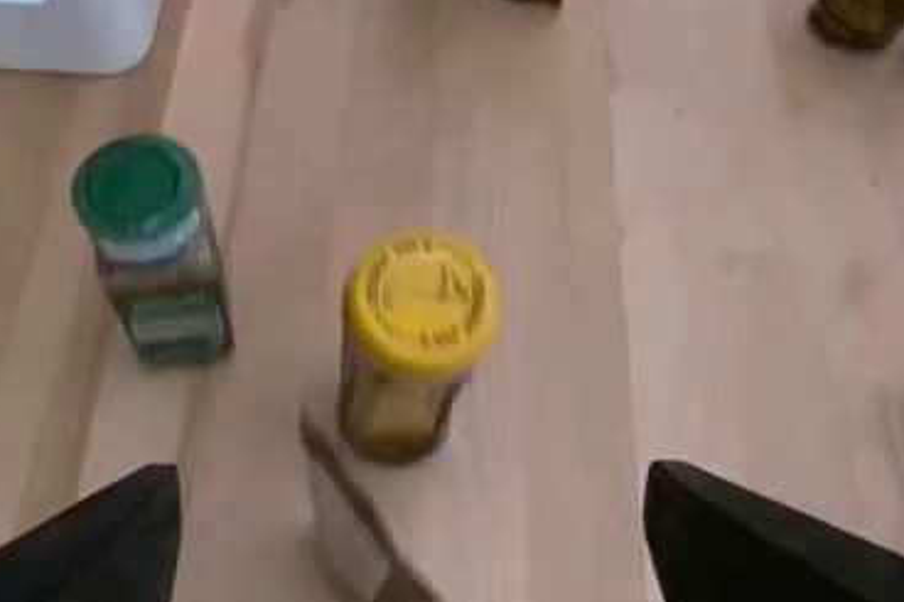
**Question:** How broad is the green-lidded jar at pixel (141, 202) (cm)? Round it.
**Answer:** 4 cm

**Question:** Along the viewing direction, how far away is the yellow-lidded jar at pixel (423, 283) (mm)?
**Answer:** 251 mm

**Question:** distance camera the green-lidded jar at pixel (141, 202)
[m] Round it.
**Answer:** 0.26 m

